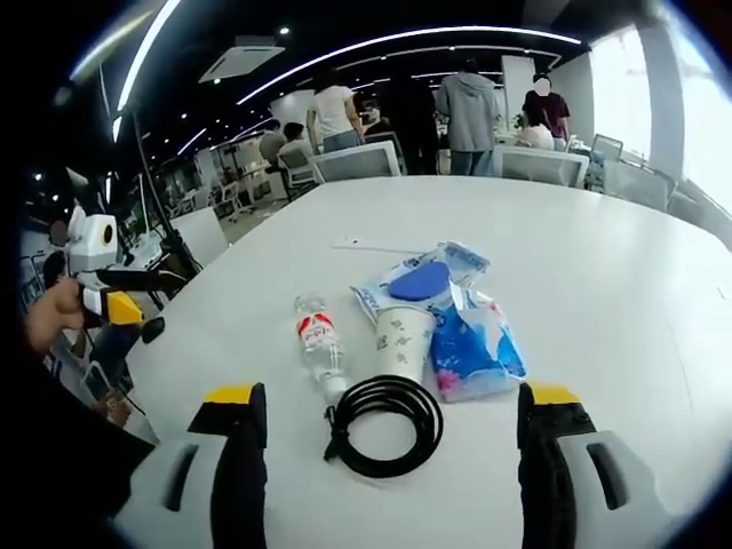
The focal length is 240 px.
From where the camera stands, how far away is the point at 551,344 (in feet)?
0.884

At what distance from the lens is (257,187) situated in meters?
4.043

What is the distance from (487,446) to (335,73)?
5822 millimetres

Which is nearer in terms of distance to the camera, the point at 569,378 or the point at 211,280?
the point at 569,378

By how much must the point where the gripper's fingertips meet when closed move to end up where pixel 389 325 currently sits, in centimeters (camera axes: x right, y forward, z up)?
(-0.7, 14.3, 0.3)

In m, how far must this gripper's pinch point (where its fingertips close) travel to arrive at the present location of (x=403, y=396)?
0.133

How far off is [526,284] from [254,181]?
497.4 centimetres

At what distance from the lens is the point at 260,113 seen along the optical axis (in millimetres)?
3967

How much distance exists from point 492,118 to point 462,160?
46.2 centimetres

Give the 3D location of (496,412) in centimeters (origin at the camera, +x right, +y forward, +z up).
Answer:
(12.4, 22.2, -14.9)

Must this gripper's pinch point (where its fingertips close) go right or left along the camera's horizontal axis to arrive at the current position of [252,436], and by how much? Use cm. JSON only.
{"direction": "left", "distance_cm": 5.9}

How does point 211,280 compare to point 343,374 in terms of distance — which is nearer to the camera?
point 343,374

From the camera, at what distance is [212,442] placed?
0.705 ft

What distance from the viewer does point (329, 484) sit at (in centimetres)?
18.3

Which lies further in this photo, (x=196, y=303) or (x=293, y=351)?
(x=196, y=303)

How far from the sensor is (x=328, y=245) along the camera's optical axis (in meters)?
0.590

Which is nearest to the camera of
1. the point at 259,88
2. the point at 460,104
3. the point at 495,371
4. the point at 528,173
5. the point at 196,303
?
the point at 495,371

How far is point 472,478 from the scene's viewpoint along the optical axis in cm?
16.9

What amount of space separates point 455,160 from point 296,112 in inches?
165.27

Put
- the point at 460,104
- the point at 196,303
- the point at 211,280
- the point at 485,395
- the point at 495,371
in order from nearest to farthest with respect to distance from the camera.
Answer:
the point at 495,371
the point at 485,395
the point at 196,303
the point at 211,280
the point at 460,104

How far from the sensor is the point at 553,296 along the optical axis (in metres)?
0.335

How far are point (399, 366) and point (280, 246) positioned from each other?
0.550m

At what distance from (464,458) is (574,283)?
0.353 m

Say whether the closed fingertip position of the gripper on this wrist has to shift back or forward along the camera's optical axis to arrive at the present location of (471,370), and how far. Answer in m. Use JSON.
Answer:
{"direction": "forward", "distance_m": 0.108}

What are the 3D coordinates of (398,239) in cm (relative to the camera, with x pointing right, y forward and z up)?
(2.9, 55.3, 9.1)

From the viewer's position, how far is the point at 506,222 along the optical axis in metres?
0.549

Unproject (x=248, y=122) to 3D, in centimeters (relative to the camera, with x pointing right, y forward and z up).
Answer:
(-311.2, 400.6, 354.9)
